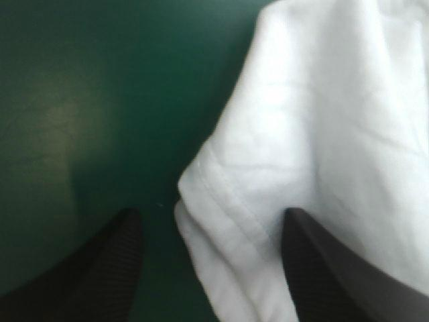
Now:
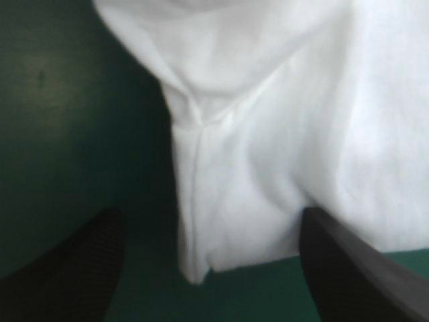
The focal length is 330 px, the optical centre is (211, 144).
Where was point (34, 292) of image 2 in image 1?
on the gripper
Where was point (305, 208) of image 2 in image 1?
on the gripper
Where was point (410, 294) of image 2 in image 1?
on the gripper
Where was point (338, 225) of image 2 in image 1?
on the gripper
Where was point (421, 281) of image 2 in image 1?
on the gripper
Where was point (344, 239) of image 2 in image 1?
on the gripper
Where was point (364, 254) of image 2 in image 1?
on the gripper
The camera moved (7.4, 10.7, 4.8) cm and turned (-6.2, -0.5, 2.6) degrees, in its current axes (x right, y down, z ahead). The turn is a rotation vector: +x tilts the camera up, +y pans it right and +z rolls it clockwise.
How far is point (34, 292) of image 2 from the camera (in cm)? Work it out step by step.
In image 1: it moves with the camera, so can't triangulate
Depth ≈ 6.8 cm
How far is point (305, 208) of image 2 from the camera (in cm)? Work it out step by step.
In image 1: it moves with the camera, so can't triangulate
Depth ≈ 11.6 cm
